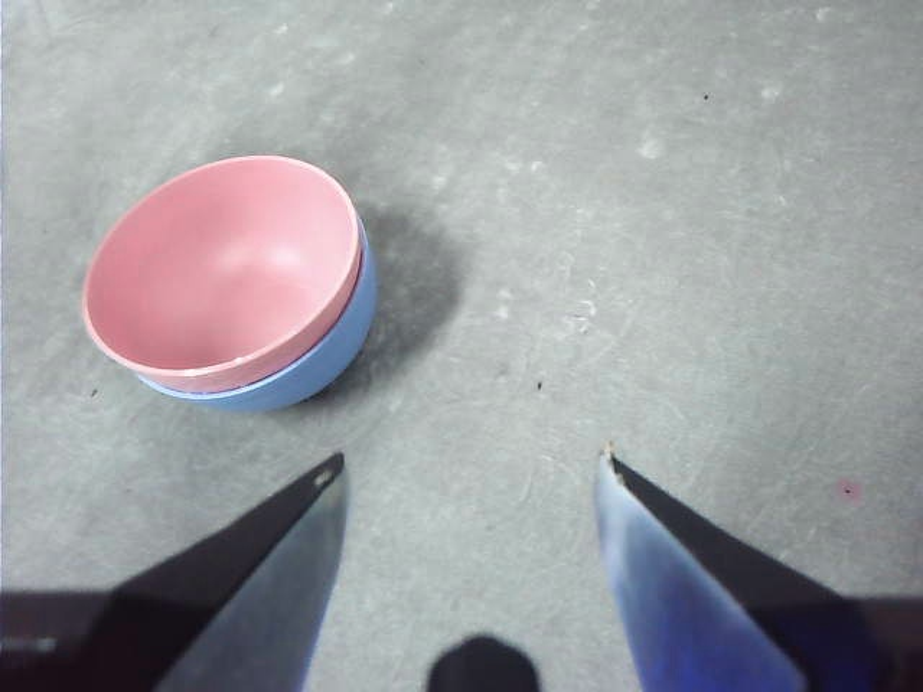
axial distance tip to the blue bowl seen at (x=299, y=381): 18 cm.
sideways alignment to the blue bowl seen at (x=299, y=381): Left by 9 cm.
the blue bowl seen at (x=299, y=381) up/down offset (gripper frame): Down by 6 cm.
